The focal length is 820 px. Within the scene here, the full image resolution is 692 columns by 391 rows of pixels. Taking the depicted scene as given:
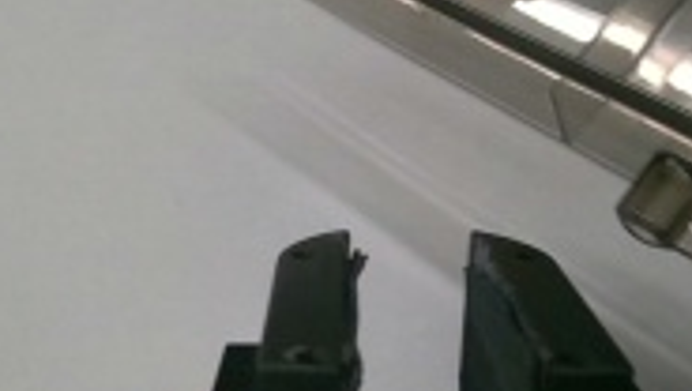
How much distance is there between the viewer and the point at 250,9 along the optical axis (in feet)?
0.735

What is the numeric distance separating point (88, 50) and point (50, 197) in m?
0.048

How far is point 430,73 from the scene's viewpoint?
0.635ft

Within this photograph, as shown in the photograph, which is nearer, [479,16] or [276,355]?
[276,355]

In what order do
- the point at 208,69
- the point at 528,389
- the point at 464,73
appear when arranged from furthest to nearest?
the point at 208,69 → the point at 464,73 → the point at 528,389

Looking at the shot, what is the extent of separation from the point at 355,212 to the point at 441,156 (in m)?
0.023

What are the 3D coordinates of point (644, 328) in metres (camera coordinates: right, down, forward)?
(0.055, 0.025, 0.150)

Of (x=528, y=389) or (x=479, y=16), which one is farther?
(x=479, y=16)

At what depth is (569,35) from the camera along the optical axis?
18.6 cm

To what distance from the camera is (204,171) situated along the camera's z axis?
20.3 centimetres

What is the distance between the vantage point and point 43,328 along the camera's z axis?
196 millimetres

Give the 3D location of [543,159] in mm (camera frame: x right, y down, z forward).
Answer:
(41, -7, 173)

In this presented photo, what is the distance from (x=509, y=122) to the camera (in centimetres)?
18.0

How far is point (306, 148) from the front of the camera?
0.195 m

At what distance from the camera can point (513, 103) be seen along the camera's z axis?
0.556 feet

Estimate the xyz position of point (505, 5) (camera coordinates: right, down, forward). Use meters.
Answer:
(0.038, -0.044, 0.196)

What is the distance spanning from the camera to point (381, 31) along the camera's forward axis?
0.611ft

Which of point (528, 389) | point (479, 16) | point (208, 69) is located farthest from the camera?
point (208, 69)

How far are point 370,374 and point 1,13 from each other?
0.587 ft

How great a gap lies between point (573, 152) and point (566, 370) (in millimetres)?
105

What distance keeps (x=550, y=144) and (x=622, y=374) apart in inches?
4.23

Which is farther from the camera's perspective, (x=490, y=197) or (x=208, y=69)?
(x=208, y=69)

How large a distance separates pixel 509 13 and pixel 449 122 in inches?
1.24
